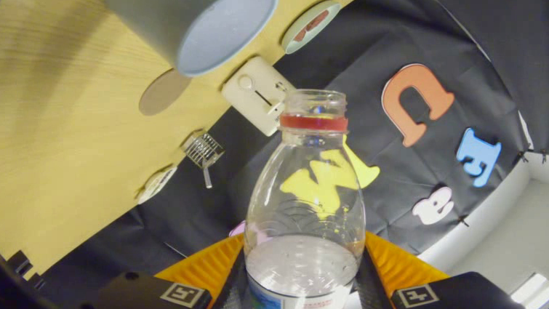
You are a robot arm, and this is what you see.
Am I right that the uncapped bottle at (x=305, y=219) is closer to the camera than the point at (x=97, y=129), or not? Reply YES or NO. YES
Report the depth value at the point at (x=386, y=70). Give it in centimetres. 77.2 cm
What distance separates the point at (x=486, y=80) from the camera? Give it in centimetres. 74.1 cm
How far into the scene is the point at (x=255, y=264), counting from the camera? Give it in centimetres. 10.7 cm
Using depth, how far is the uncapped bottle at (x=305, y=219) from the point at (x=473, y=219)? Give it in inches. 70.2 in
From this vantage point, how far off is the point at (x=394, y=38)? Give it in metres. 0.721 m
